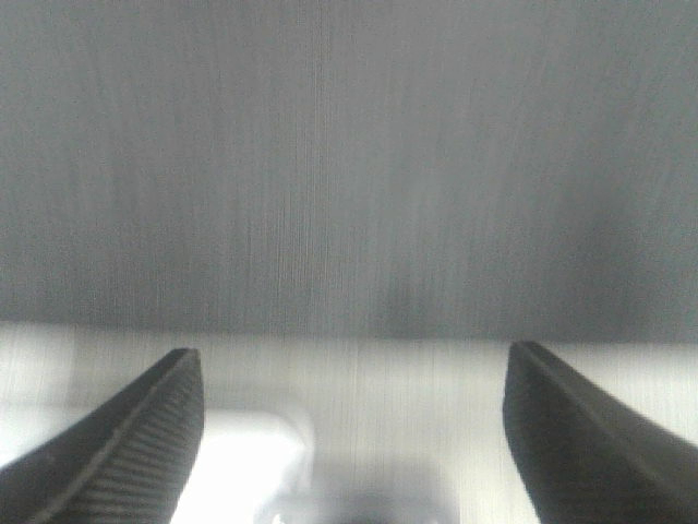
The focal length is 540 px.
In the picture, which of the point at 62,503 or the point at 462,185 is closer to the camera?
the point at 62,503

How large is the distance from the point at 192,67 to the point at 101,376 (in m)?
0.191

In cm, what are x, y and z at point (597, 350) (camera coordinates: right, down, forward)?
(13.8, 6.0, 30.6)

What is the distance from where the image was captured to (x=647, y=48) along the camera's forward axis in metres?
0.333

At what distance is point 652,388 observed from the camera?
0.991ft

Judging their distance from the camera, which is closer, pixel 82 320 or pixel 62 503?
pixel 62 503

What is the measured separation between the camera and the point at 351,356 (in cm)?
30.9

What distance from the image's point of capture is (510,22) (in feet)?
1.107

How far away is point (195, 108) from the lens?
335 millimetres

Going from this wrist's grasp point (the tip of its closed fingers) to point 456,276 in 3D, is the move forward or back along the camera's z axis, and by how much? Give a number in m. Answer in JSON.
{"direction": "forward", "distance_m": 0.194}

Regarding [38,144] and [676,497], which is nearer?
[676,497]

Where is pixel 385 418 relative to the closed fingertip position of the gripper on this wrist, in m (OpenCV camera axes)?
(0.020, 0.066, 0.183)

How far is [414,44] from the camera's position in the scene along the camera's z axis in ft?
1.107

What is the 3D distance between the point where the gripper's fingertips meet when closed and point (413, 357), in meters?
0.194

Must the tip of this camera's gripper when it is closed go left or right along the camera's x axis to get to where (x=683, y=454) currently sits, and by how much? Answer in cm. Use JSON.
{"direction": "right", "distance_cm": 4.5}

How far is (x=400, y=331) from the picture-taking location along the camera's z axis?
310 mm

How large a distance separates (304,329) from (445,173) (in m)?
0.124

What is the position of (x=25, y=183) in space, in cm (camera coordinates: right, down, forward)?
(-19.4, -3.6, 33.1)

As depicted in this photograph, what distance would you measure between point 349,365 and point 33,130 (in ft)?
0.782

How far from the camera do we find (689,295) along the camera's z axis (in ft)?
1.019

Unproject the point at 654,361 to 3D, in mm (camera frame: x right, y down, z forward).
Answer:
(169, 66, 305)

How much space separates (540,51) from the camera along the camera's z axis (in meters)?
0.334

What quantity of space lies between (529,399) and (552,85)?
0.892 ft

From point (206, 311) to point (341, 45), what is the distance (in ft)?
0.594

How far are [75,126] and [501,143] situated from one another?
0.258 m
